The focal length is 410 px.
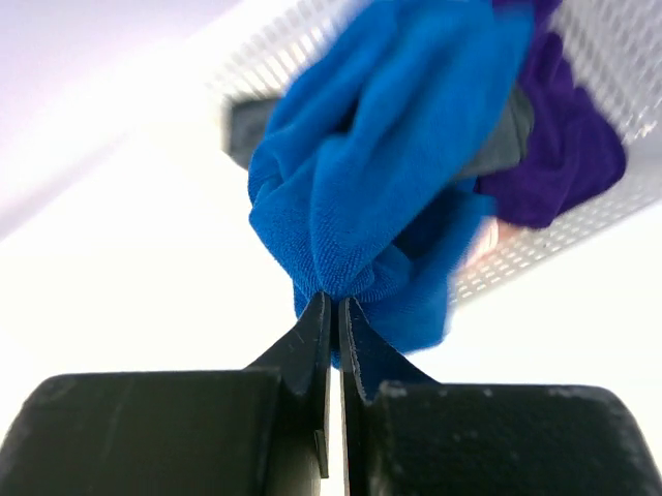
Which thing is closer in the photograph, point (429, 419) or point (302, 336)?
point (429, 419)

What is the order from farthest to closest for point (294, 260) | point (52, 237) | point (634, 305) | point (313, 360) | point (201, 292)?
point (52, 237)
point (201, 292)
point (634, 305)
point (294, 260)
point (313, 360)

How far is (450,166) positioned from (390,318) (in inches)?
2.58

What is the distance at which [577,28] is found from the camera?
0.303 m

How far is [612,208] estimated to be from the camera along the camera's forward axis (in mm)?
309

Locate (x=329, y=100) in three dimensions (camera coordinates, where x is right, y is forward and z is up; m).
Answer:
(-0.004, 0.167, 0.063)

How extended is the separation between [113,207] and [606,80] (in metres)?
0.473

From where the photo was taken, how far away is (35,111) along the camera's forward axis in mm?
331

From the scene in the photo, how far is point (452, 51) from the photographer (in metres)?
0.170

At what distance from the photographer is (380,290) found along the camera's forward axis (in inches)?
5.88

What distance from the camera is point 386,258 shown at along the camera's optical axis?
0.500 feet

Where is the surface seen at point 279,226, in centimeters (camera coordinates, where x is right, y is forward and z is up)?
(-2.3, 15.7, 1.1)

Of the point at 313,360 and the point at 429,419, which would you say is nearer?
the point at 429,419

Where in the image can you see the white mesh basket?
(610, 221)

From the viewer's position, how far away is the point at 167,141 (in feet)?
1.043

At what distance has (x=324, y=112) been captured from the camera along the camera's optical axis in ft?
0.548

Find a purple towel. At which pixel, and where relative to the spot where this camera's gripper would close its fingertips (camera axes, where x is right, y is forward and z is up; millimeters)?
(564, 155), offset (164, 143, 90)

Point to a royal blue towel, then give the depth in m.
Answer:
[383, 155], 0.156 m

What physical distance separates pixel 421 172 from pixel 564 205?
193 millimetres

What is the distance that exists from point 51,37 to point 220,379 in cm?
35.6
